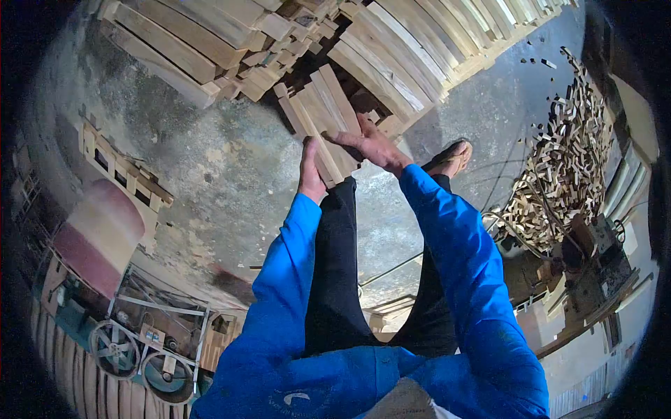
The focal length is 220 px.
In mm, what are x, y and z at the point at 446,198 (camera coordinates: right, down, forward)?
(184, -22, 329)

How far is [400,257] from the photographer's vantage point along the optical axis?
1295 millimetres

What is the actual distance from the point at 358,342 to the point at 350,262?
239 millimetres

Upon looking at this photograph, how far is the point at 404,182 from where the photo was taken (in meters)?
0.383

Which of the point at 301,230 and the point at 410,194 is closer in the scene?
the point at 410,194

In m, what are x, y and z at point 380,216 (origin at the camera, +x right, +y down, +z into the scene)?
(0.222, 0.025, 1.074)

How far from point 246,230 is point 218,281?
3.595ft

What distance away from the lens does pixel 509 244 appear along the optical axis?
109.1cm

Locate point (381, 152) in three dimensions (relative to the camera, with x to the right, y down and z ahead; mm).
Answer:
(83, -110, 387)

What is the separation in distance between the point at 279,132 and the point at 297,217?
476 millimetres

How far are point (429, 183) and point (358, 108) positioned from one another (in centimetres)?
26.8

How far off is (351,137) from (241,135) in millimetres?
584

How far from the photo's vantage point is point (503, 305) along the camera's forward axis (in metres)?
0.204

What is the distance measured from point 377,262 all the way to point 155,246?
194.3 centimetres

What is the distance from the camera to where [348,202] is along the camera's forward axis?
2.379ft

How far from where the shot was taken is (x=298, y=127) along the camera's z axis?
1.347 ft

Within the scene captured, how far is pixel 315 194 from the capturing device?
0.484 meters

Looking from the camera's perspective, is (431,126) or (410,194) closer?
(410,194)

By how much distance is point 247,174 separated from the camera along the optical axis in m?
0.914

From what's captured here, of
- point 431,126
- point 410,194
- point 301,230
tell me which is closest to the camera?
point 410,194

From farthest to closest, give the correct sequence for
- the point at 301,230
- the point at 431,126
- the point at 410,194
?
the point at 431,126, the point at 301,230, the point at 410,194

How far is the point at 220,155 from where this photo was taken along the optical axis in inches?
33.05
